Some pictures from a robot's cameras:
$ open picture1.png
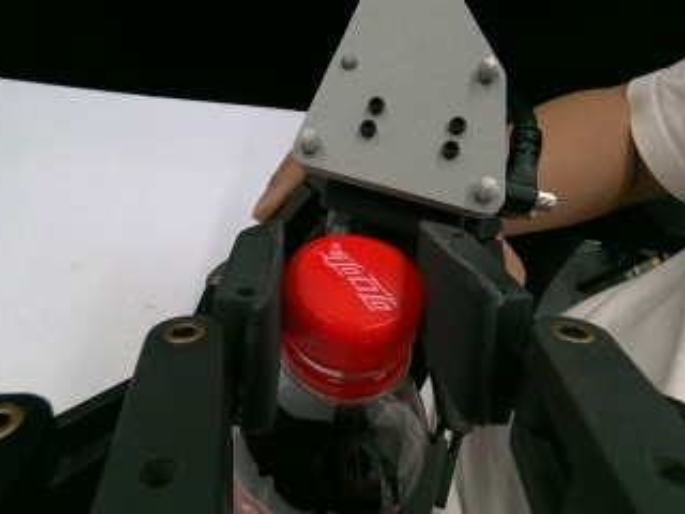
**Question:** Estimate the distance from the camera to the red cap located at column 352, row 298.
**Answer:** about 94 millimetres

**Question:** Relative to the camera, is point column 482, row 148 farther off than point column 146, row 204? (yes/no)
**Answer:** no

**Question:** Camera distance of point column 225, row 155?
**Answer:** about 454 millimetres

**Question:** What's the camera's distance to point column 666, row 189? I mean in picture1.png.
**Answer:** about 337 millimetres

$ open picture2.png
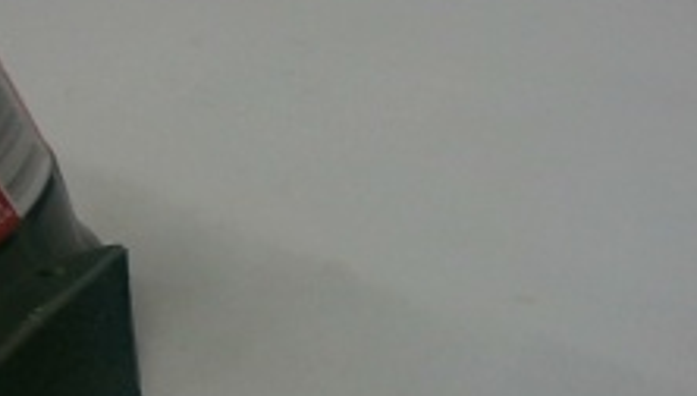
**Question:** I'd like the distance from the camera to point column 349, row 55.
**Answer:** about 345 millimetres

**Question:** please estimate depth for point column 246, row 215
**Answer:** about 262 millimetres

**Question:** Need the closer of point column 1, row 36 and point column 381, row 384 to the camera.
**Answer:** point column 381, row 384

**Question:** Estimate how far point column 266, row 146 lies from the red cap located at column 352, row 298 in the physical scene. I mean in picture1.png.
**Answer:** about 408 millimetres

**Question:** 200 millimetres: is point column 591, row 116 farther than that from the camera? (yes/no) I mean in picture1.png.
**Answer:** yes

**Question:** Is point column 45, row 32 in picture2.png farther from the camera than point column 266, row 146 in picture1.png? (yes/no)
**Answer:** no

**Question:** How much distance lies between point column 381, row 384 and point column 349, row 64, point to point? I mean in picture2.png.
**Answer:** about 186 millimetres

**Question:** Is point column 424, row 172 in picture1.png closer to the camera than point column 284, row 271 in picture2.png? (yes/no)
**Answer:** yes

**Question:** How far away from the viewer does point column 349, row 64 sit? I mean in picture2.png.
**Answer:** about 338 millimetres

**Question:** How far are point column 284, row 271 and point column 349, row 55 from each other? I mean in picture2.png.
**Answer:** about 147 millimetres

